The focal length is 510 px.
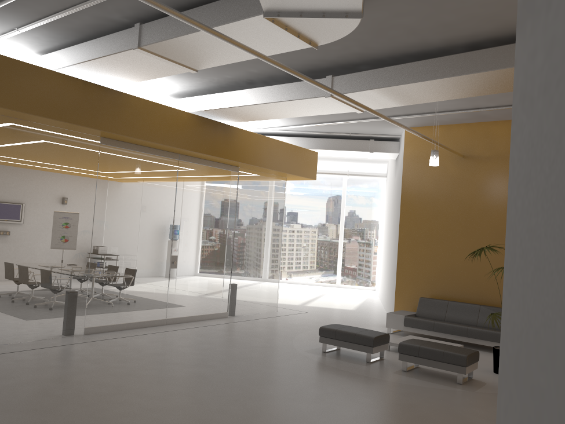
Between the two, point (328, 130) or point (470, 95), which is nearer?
point (470, 95)

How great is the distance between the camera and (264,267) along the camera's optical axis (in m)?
12.1

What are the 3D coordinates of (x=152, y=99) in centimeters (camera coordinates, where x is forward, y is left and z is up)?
(1032, 260, 226)

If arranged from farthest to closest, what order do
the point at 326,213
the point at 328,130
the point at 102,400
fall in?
the point at 326,213
the point at 328,130
the point at 102,400

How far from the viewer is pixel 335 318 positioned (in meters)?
12.1

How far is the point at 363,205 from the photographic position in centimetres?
1977

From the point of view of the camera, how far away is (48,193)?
7891 mm

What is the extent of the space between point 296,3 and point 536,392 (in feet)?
12.8

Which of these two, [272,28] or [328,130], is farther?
[328,130]

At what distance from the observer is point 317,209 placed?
19983 millimetres

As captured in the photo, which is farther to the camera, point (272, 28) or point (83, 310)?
point (83, 310)

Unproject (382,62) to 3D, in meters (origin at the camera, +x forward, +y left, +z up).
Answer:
(7.57, -1.47, 2.21)

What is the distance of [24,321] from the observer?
7644 mm

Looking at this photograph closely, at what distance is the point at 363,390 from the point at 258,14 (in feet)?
15.0

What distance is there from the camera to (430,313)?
34.6ft

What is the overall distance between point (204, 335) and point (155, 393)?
3301 millimetres

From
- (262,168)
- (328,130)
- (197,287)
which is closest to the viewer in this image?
(197,287)

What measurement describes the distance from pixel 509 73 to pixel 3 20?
6719mm

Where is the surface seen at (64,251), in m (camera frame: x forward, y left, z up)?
(8.12, 3.44, -0.63)

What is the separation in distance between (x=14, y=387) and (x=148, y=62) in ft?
14.4

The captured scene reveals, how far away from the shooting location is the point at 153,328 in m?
9.34

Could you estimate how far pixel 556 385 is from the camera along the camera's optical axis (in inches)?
103

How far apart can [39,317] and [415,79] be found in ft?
21.4
